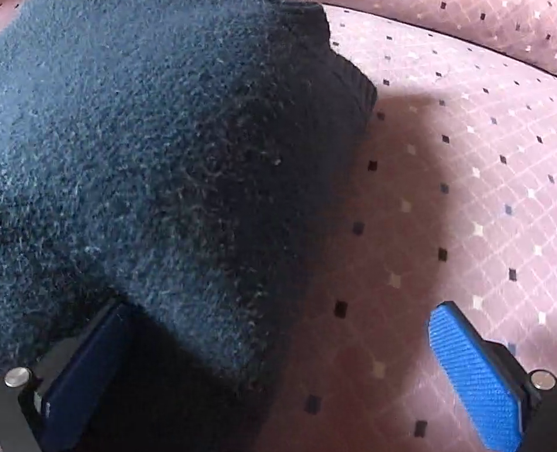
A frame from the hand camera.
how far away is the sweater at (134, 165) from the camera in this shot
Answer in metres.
Roughly 0.112 m.
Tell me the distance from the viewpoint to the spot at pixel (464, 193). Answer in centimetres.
22.1 cm or so.
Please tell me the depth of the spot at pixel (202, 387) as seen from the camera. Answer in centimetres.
Approximately 10.7 cm.
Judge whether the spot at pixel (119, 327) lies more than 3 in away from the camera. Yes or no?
yes
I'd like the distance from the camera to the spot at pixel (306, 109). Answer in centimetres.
The camera is 15.9 cm from the spot at pixel (306, 109).
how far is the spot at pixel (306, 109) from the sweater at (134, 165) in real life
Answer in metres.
approx 0.084 m
